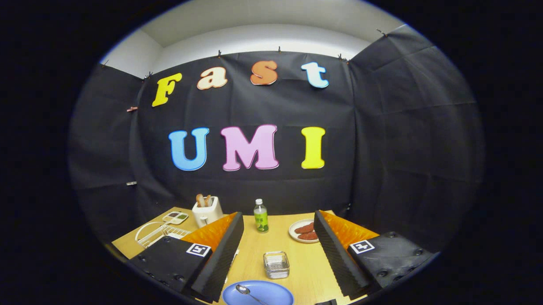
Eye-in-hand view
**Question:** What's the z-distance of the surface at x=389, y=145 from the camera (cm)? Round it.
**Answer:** The depth is 63cm.

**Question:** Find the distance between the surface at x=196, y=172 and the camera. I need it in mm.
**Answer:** Depth: 834mm.

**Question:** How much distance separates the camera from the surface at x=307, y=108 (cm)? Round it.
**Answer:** Estimated at 88cm.

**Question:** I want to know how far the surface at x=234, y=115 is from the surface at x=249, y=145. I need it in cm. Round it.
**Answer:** Roughly 24cm in a straight line.

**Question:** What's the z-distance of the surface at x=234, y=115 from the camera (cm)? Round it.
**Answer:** Estimated at 85cm.

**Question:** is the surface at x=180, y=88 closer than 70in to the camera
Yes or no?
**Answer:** yes

